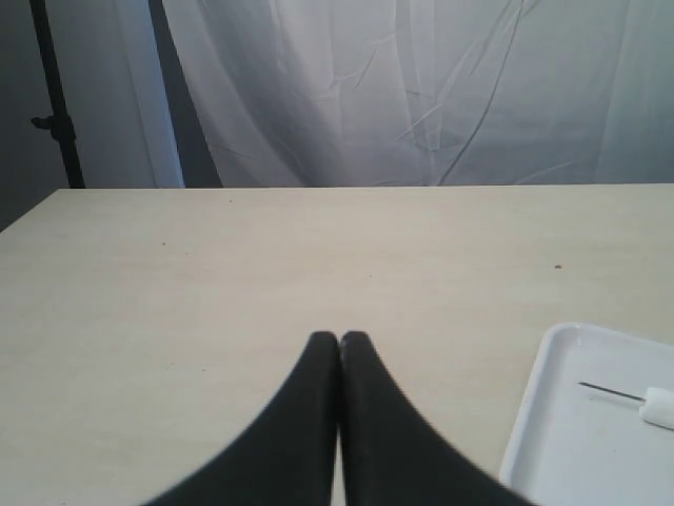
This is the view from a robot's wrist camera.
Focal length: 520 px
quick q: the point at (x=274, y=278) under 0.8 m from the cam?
yes

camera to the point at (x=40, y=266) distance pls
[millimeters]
about 544 mm

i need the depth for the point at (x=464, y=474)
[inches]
about 2.6 in

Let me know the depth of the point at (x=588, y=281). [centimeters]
about 47.8 cm

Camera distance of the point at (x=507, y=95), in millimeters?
about 757 mm

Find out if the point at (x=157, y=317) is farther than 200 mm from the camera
yes

